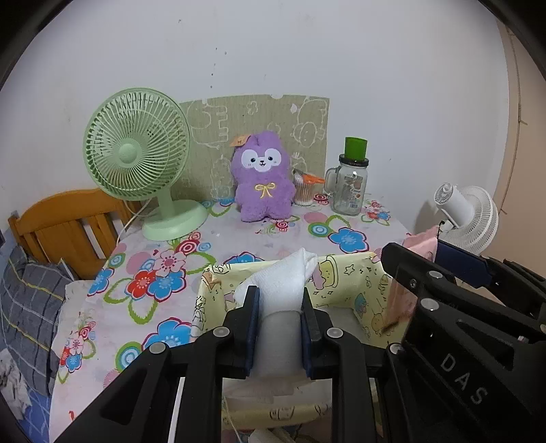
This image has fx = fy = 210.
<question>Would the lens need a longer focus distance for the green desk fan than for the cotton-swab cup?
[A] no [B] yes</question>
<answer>A</answer>
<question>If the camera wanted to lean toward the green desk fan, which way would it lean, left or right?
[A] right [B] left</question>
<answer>B</answer>
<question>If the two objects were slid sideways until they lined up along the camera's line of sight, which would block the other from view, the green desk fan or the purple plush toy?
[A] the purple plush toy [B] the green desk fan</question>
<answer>B</answer>
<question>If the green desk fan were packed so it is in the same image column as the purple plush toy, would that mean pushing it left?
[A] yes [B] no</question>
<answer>B</answer>
